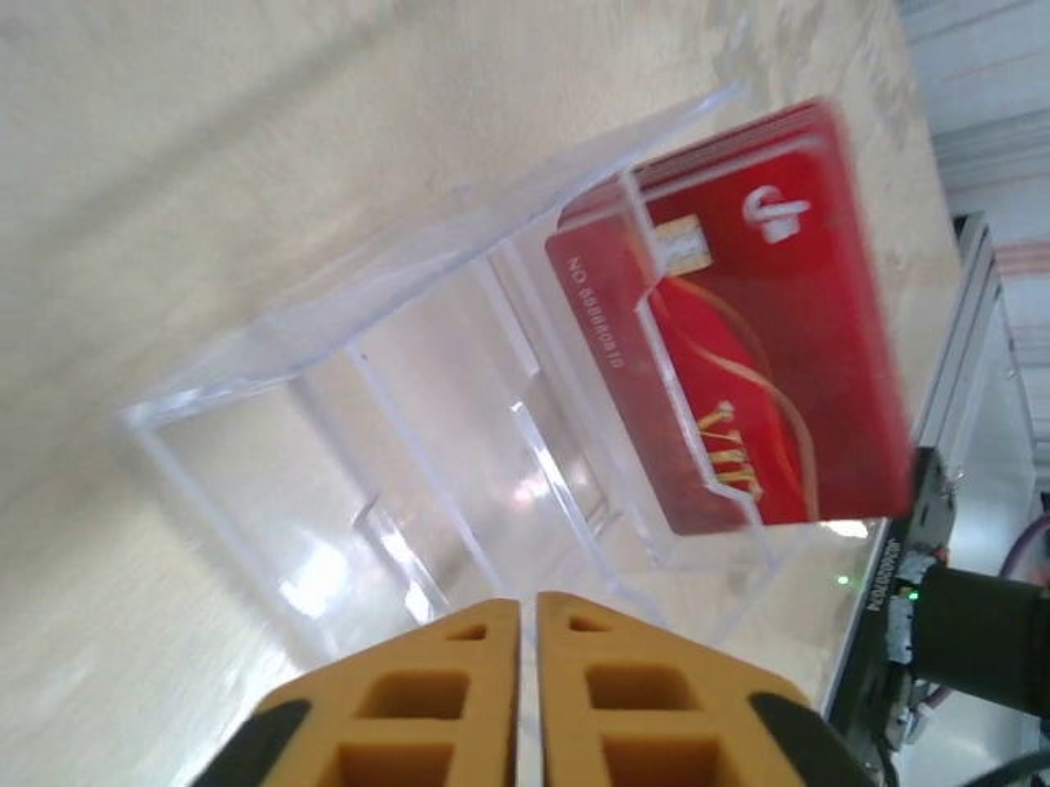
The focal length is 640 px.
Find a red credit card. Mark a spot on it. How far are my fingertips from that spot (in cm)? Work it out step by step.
Where the fingertips would meet: at (523, 622), depth ≈ 9.4 cm
Red credit card: at (763, 312), depth ≈ 12.4 cm
Ahead = object depth - fingertip depth = 12.4 - 9.4 = 3.0 cm
Right of the fingertips ≈ 4.7 cm
Down from the fingertips ≈ -4.9 cm
Total distance = √(ahead² + right² + down²) = √(3.0² + 4.7² + (-4.9)²) = 7.4 cm
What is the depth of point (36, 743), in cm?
10.4
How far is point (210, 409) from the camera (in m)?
0.121
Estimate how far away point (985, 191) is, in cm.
46.2
